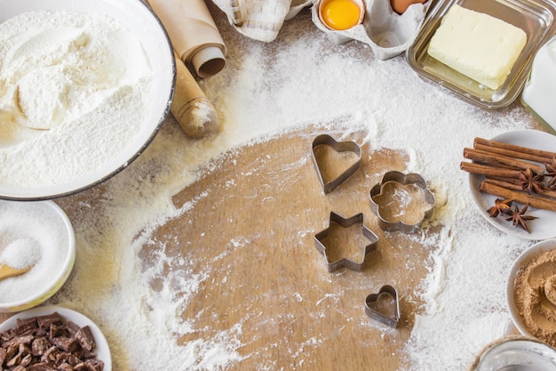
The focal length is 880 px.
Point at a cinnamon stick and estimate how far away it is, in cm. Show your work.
Location: (500, 160)
Edge pixels: (464, 152), (544, 170)
Size in the image = √((544 - 464)² + (170 - 152)²) = 82 px
Actual size ≈ 7.3 cm
Distance from the camera = focal length × actual size / size in the image = 880 × 7.3 / 82 = 78.3 cm
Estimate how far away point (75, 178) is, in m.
0.759
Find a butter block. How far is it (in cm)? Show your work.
Location: (477, 45)
Edge pixels: (436, 31), (517, 58)
Size in the image = √((517 - 436)² + (58 - 31)²) = 85 px
Actual size ≈ 7.9 cm
Distance from the camera = focal length × actual size / size in the image = 880 × 7.9 / 85 = 81.8 cm
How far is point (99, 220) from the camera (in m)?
0.795
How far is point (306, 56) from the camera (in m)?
0.859
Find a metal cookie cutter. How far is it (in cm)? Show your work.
Location: (401, 202)
Edge pixels: (370, 197), (433, 205)
Size in the image = √((433 - 370)² + (205 - 197)²) = 64 px
Actual size ≈ 5.7 cm
Distance from the camera = focal length × actual size / size in the image = 880 × 5.7 / 64 = 78.4 cm
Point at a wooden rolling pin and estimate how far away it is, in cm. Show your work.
Location: (192, 105)
Edge pixels: (174, 52), (204, 136)
Size in the image = √((204 - 174)² + (136 - 52)²) = 89 px
Actual size ≈ 8.2 cm
Distance from the camera = focal length × actual size / size in the image = 880 × 8.2 / 89 = 81.1 cm
